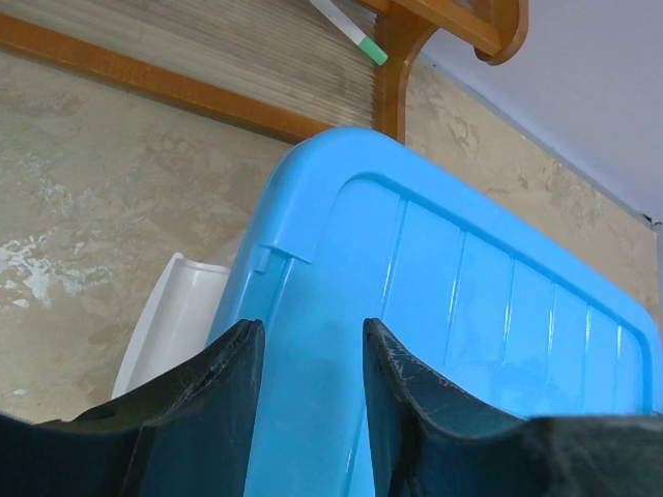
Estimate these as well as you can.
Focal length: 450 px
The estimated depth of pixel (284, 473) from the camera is 15.8 centimetres.
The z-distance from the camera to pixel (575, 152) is 67.0 centimetres.
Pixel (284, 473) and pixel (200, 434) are 9.4 centimetres apart.
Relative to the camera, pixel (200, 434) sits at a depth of 7.7 centimetres.
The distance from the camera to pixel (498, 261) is 23.9 centimetres.
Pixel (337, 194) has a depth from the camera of 18.2 centimetres.
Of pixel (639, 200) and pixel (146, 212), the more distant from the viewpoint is pixel (639, 200).
